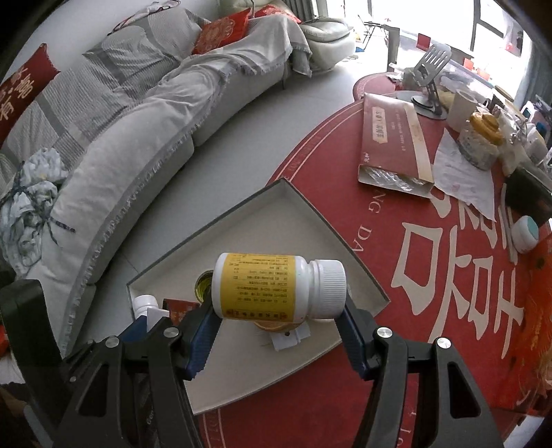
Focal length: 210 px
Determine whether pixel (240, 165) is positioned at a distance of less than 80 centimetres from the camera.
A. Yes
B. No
B.
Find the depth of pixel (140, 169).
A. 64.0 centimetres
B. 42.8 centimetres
A.
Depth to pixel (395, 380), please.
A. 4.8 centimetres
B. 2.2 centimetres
A.
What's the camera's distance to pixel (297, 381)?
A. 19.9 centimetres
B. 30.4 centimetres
A.
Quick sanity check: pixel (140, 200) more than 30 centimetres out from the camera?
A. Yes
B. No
A.
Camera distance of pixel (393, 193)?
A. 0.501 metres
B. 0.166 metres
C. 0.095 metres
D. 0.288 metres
D.
